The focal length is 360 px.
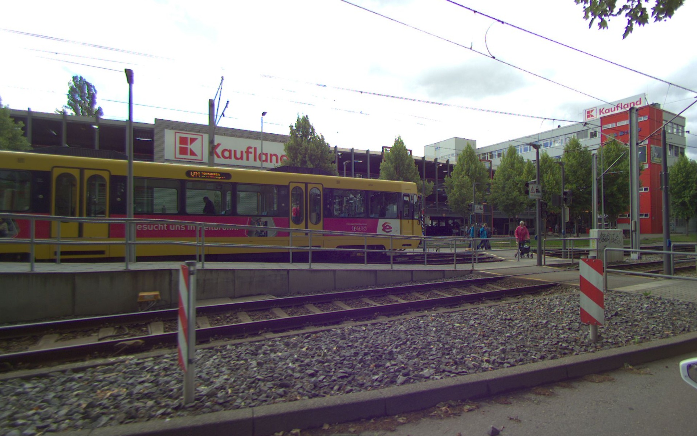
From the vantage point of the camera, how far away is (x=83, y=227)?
426 inches

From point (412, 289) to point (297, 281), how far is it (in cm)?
270

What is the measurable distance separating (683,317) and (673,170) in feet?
225

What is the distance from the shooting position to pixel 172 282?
6998 millimetres

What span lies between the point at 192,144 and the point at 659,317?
38.3 meters

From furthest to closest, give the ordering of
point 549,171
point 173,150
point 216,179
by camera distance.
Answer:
point 549,171 → point 173,150 → point 216,179

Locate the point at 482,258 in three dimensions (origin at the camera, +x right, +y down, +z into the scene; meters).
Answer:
(5.63, 1.56, 15.25)

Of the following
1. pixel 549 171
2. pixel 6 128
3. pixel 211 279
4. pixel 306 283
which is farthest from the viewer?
pixel 549 171

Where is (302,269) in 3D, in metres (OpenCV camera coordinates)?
(-1.13, 1.09, 8.30)

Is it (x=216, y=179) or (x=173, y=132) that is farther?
(x=173, y=132)

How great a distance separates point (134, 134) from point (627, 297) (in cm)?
4369

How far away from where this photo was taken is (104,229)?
11.1 m

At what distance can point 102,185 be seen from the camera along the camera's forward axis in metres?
11.0

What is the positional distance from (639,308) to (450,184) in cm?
4048

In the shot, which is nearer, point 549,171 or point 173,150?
point 173,150

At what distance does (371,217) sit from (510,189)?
1199 inches

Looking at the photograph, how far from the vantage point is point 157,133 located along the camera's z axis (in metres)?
34.8

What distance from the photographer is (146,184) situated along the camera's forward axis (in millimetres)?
13833

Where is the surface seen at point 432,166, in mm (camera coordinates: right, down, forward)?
(13241, -8499, 58271)

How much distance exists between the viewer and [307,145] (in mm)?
30753

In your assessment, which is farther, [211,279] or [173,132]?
[173,132]

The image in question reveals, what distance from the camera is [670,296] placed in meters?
7.00

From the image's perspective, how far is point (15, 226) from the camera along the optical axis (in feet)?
33.1
